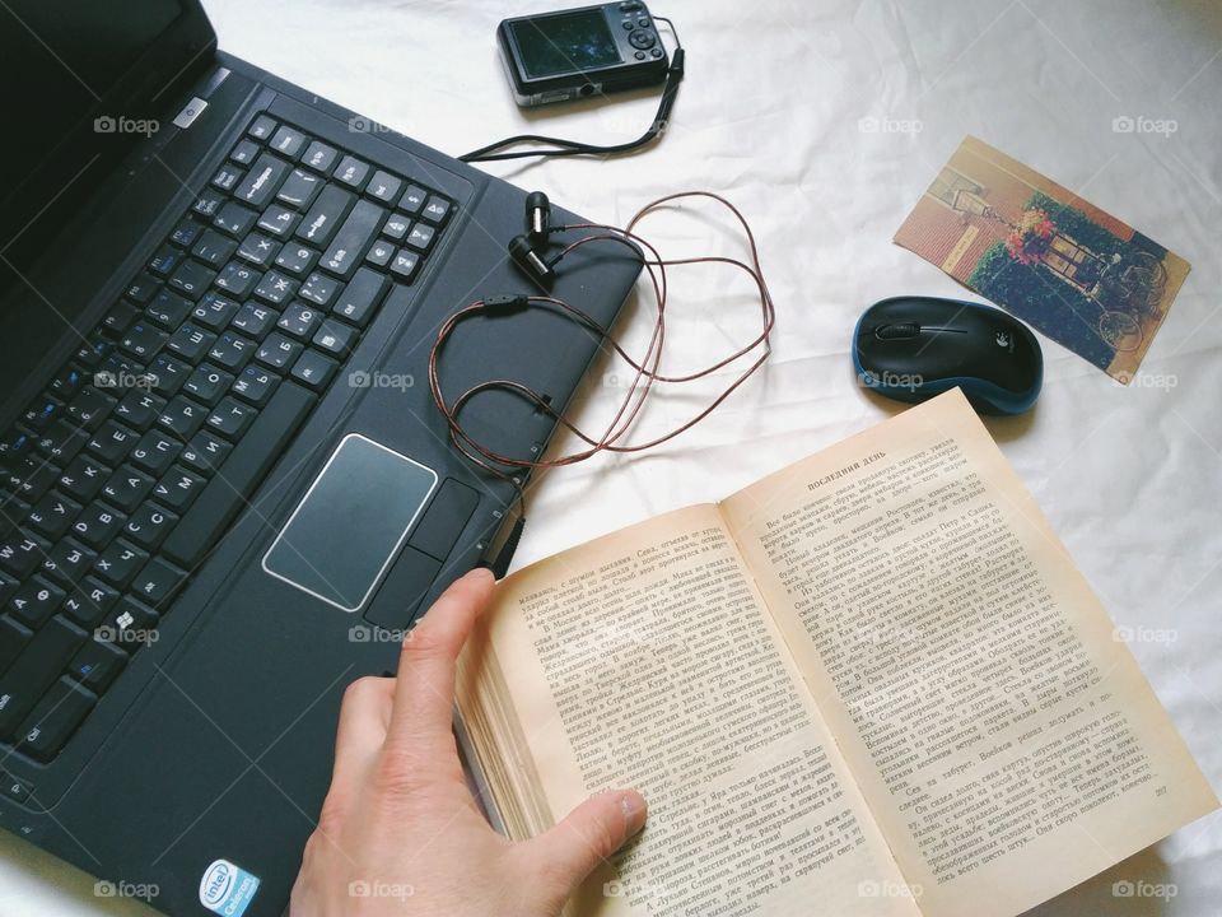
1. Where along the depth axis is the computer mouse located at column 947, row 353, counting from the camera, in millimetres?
628 mm
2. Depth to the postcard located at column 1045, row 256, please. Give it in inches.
26.7 in
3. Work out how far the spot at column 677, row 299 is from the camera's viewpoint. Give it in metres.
0.661 m
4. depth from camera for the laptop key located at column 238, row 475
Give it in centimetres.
56.1 cm
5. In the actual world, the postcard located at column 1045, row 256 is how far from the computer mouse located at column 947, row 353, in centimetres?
9.9 cm
